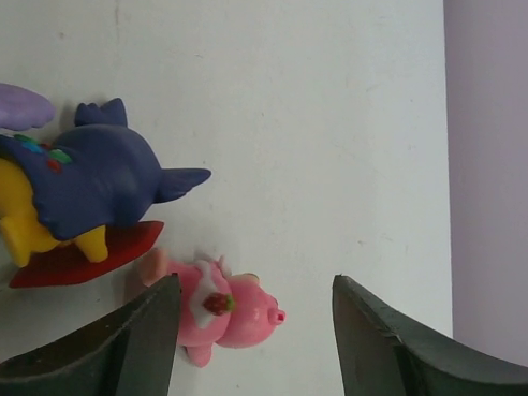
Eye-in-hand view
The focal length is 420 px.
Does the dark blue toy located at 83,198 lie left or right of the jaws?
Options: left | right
left
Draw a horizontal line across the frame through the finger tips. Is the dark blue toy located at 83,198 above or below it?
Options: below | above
above
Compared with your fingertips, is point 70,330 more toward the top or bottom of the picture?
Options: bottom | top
bottom
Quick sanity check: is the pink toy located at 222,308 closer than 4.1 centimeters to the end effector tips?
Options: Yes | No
Yes
